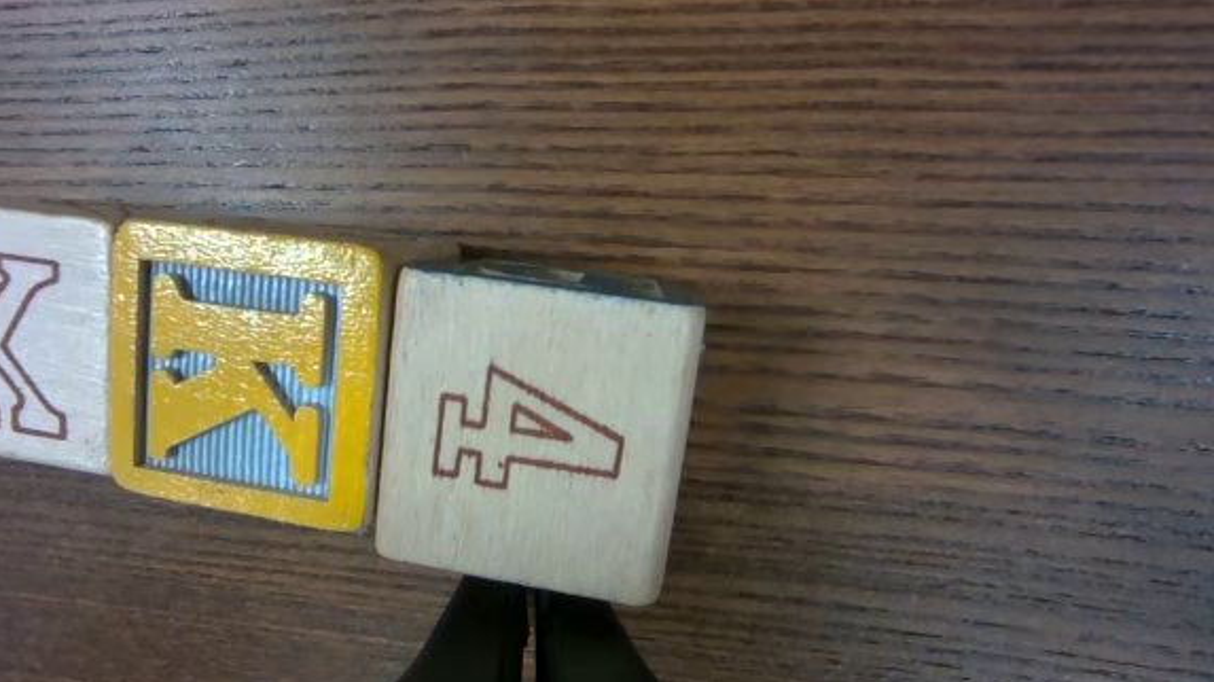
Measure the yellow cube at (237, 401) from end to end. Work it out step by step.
Physical size ~ 2.9 cm
Endpoints: (228, 509), (252, 234)
Apparent size = sqrt((252 - 228)**2 + (509 - 234)**2) = 276 px
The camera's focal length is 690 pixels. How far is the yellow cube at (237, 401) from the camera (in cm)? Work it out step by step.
Distance from the camera = focal length * physical size / apparent size = 690 * 2.9 / 276 = 7.2 cm
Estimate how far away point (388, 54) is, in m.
0.094
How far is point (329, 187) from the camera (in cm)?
9.7
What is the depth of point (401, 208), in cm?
9.6
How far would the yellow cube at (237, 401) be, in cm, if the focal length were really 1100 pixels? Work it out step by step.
Distance from the camera = focal length * physical size / apparent size = 1100 * 2.9 / 276 = 11.6 cm
